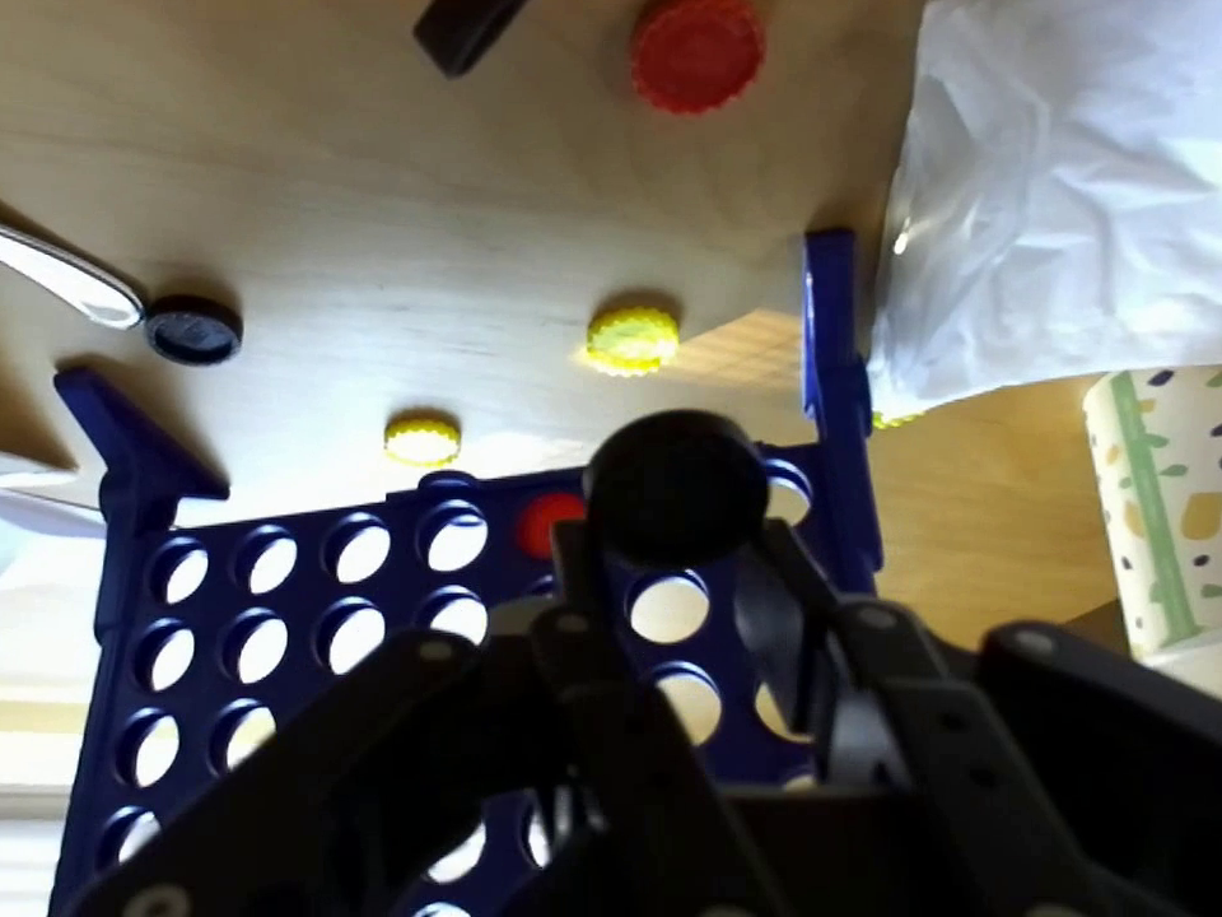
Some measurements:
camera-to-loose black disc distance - 12.2in
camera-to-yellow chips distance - 12.6in
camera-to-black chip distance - 6.7in
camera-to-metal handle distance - 11.1in
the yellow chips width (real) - 1.3in
